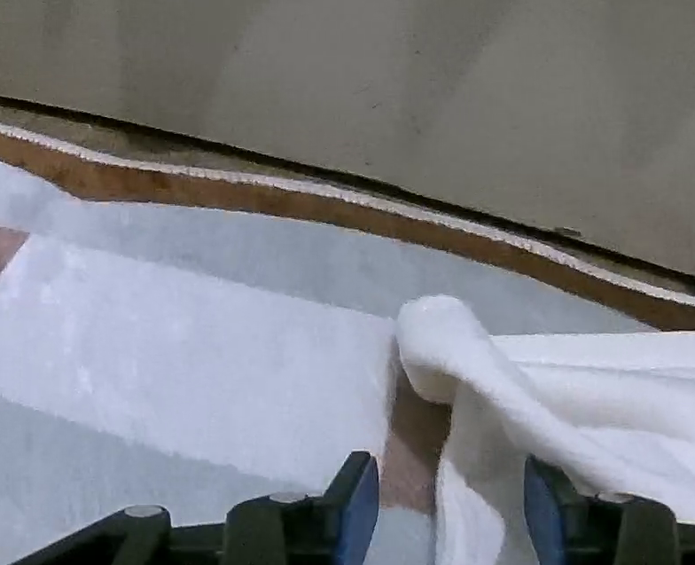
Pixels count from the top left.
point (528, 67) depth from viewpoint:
0.206m.
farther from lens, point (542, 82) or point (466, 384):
Point (542, 82).
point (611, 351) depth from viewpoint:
0.197m.
